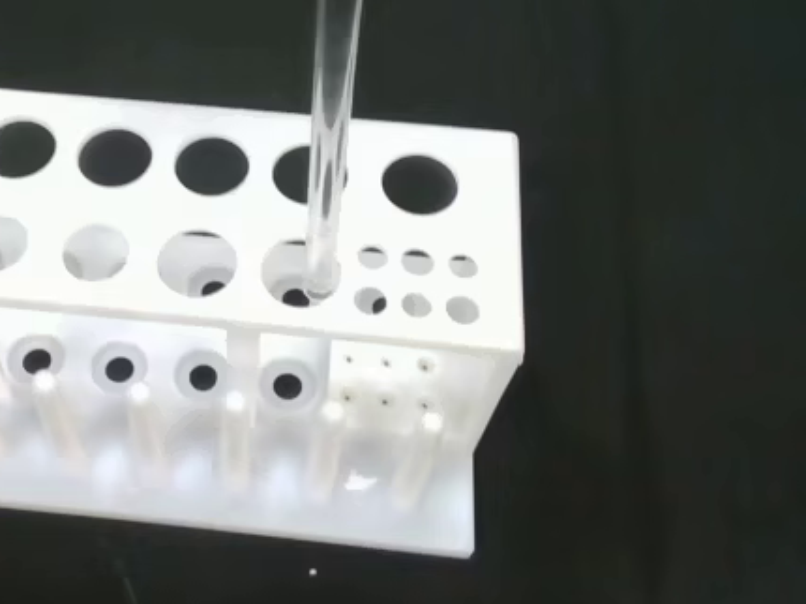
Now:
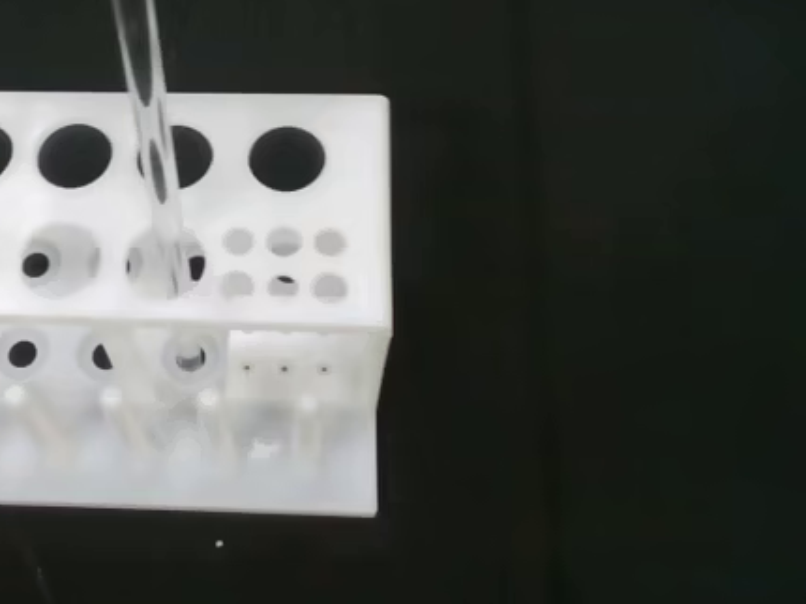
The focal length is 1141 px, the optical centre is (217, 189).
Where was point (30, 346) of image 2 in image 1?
[127, 362]
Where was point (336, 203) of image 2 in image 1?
[469, 229]
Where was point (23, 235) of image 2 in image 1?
[161, 236]
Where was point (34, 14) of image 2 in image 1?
[143, 46]
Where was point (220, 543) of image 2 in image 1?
[313, 571]
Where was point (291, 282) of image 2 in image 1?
[424, 301]
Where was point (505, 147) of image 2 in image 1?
[602, 207]
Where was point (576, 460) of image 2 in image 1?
[672, 517]
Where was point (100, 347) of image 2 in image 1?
[202, 367]
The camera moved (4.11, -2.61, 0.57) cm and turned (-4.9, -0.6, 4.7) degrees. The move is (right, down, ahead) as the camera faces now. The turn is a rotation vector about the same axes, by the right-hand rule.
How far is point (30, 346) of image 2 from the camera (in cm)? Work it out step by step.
In image 1: (127, 362)
Lens distortion: small
Without the rotation = (127, 362) rotated by (4.9, 0.6, -4.7) degrees = (150, 269)
Shift in x = 150 − 30 = 120 px
Pixels from centre = 150 − 217 = -67 px
Depth = (focal length × move right − pixels from centre × move ahead) ÷ shift = (1141 × 4.11 − (-67) × 0.57) ÷ 120 = (4689.51 − (-38.19)) ÷ 120 = 4727.7 ÷ 120 = 39.4 cm
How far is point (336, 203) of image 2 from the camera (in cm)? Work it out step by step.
In image 1: (469, 229)
Lens distortion: small
Without the rotation = (469, 229) rotated by (4.9, 0.6, -4.7) degrees = (480, 110)
Shift in x = 480 − 336 = 144 px
Pixels from centre = 480 − 217 = 263 px
Depth = (focal length × move right − pixels from centre × move ahead) ÷ shift = (1141 × 4.11 − 263 × 0.57) ÷ 144 = (4689.51 − 149.91) ÷ 144 = 4539.6 ÷ 144 = 31.5 cm
